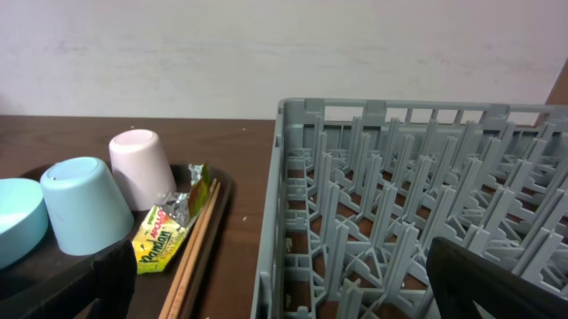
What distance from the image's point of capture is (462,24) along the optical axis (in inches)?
20.29

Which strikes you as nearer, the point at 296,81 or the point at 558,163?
the point at 558,163

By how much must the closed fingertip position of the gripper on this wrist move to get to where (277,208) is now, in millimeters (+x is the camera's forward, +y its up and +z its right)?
(139, -6, -3)

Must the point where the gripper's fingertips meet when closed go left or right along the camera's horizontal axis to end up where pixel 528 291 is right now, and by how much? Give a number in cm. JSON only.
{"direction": "right", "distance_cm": 5.2}

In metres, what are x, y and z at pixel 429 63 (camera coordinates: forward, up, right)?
(0.551, 0.183, 0.286)

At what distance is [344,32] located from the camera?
0.527 metres

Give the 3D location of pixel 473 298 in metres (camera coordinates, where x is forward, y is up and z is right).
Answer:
(0.072, -0.036, 0.049)

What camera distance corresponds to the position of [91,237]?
292 mm

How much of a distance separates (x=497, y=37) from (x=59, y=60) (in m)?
0.836

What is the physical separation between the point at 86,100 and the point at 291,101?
46.1cm

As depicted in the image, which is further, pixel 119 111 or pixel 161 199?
pixel 119 111

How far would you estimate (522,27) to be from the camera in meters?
0.517

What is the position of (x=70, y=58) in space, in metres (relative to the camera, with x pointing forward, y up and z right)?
(0.559, 0.195, -0.414)

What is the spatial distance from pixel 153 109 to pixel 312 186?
0.410 meters

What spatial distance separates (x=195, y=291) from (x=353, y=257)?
0.493 feet

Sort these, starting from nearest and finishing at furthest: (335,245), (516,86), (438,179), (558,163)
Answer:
(335,245) < (438,179) < (558,163) < (516,86)

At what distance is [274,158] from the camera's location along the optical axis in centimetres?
28.6

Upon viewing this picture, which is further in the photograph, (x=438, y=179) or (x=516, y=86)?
(x=516, y=86)

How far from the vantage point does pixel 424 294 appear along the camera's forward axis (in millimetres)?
232

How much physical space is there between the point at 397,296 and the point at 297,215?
135 millimetres

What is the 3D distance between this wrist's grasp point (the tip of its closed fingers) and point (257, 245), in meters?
0.231

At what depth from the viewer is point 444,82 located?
0.568 m

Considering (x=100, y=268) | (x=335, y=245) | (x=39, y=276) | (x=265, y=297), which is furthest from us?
(x=39, y=276)

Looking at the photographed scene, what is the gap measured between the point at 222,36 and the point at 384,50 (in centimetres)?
30.6

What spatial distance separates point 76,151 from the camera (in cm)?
48.9

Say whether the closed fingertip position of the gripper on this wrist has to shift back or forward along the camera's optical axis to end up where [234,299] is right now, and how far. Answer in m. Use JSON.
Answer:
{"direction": "forward", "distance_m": 0.167}

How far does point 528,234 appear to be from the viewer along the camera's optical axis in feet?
0.953
